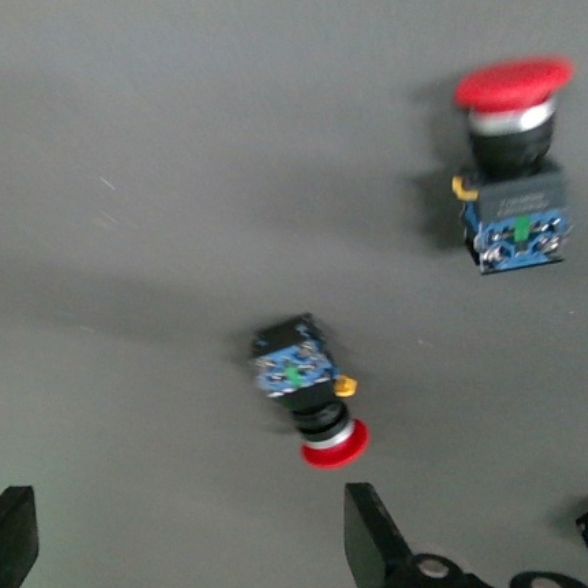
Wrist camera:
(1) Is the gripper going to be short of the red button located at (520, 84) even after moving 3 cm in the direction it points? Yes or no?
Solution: yes
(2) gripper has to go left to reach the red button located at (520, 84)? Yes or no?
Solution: no
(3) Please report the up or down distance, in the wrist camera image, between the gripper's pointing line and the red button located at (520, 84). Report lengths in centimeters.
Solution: up: 14.8
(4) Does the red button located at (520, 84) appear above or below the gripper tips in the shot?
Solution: above
